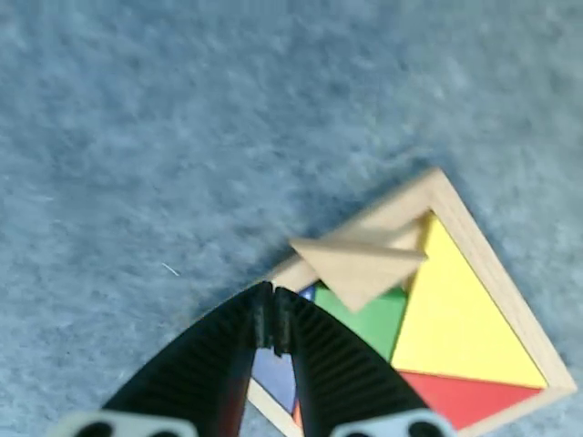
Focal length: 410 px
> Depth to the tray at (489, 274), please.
15 centimetres
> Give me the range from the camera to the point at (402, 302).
16 centimetres
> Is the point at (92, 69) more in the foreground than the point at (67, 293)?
yep
